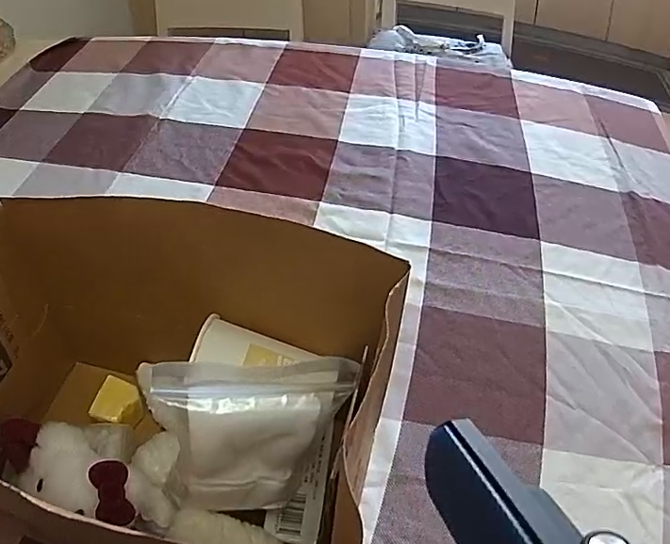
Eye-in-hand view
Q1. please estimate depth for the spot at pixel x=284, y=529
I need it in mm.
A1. 290 mm

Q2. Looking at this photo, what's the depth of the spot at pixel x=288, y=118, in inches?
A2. 25.3 in

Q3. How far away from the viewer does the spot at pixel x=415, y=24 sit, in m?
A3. 1.586 m

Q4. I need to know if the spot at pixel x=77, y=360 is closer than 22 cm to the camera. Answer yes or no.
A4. no

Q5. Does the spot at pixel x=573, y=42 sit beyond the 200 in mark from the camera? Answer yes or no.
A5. no

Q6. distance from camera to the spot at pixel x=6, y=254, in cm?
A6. 29.1 cm

